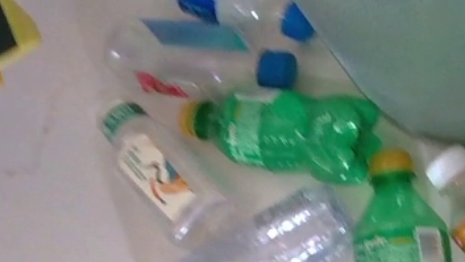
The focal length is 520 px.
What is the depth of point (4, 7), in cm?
28.5
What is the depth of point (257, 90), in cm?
37.4
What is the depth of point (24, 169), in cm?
50.9
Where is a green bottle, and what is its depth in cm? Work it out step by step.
Location: (281, 132)
Endpoints: (277, 170), (282, 93)
Apparent size = sqrt((282 - 277)^2 + (170 - 93)^2) = 77 px
Real size ≈ 5.4 cm
Distance from the camera = focal length * real size / apparent size = 520 * 5.4 / 77 = 36.5 cm
